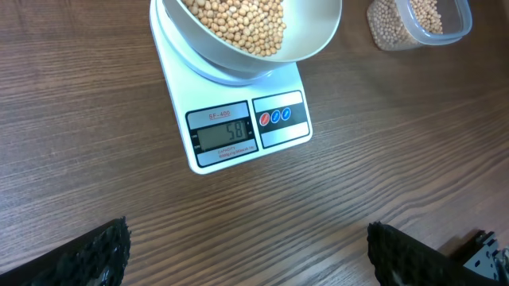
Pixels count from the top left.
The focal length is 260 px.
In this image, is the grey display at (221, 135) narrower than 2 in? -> Yep
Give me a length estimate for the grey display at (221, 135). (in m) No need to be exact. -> 0.05 m
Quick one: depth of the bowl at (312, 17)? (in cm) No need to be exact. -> 26 cm
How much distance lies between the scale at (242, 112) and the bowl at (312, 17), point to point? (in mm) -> 120 mm
